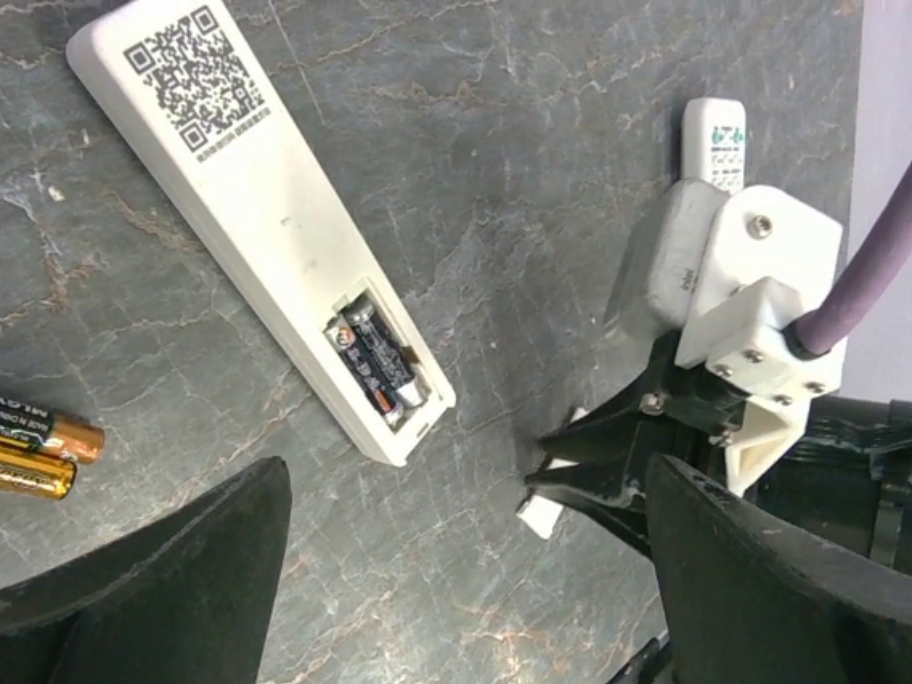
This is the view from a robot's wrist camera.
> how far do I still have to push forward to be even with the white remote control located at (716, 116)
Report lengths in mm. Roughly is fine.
253
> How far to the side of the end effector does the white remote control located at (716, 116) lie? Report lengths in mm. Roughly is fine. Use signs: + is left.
-128
